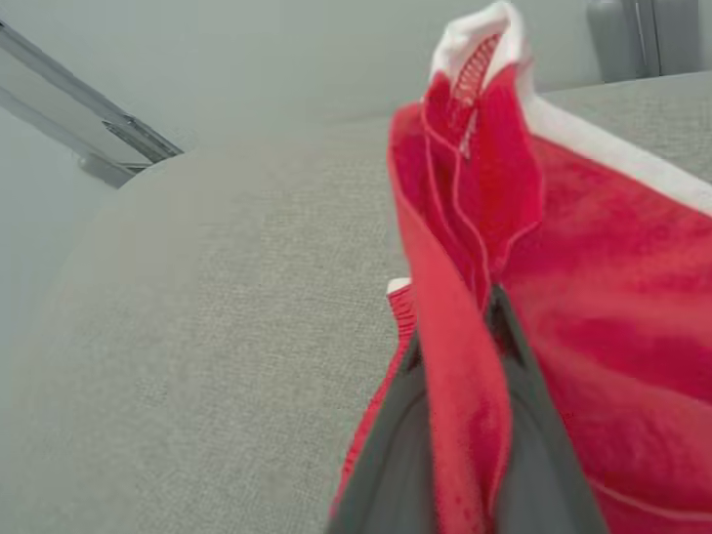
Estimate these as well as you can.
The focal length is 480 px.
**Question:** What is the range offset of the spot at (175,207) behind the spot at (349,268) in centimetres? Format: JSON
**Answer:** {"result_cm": 18.3}

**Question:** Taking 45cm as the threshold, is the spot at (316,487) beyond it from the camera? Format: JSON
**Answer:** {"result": false}

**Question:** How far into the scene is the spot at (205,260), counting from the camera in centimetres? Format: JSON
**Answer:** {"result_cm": 40.6}

